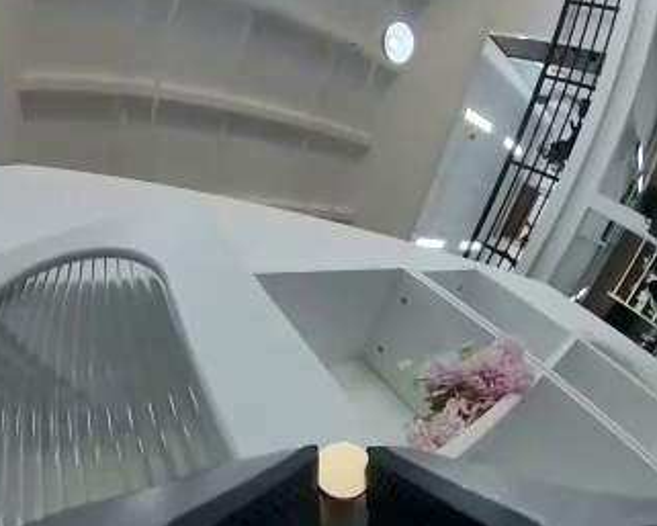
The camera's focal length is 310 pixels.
Given the spot at pixel (363, 328) and the knob at (342, 473), return the one closer to the camera.

the knob at (342, 473)

farther from camera: the spot at pixel (387, 324) or the spot at pixel (203, 301)?

the spot at pixel (387, 324)

Distance from the spot at pixel (387, 324) to the knob at (342, 473), in cm?

54 cm

